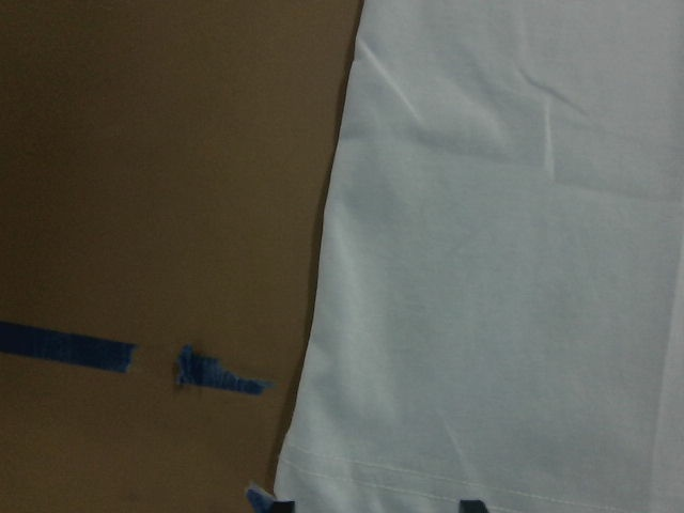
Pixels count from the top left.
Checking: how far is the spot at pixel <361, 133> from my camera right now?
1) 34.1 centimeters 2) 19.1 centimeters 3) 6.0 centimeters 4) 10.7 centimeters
2) 19.1 centimeters
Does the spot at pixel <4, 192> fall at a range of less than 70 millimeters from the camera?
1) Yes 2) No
2) No
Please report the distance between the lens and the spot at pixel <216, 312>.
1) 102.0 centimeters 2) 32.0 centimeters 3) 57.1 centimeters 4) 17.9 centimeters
4) 17.9 centimeters
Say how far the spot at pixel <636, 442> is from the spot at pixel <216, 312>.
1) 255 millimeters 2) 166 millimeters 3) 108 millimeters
2) 166 millimeters
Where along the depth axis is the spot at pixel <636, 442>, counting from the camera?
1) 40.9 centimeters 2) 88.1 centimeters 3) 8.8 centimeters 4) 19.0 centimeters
4) 19.0 centimeters
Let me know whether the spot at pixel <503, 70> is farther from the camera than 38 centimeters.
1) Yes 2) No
2) No
